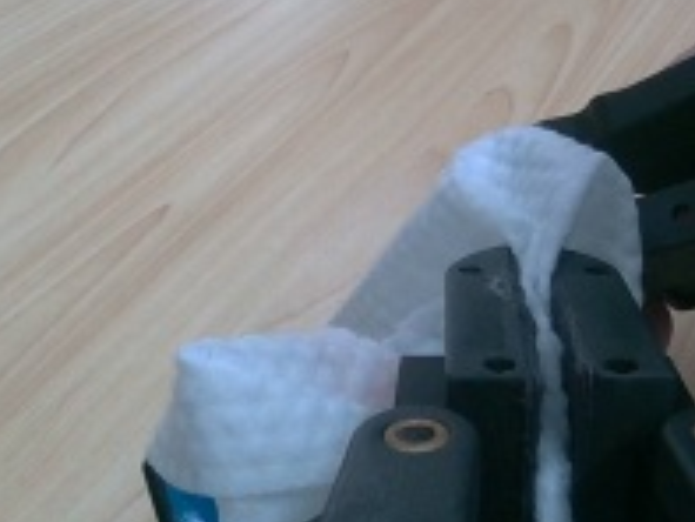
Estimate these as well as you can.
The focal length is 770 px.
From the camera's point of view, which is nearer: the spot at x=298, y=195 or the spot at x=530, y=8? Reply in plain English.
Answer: The spot at x=298, y=195, I think.
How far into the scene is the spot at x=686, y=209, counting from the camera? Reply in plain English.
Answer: It's about 9.6 cm away.
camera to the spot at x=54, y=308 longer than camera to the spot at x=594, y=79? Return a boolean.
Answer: False
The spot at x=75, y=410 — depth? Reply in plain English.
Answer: The depth is 22.3 cm.
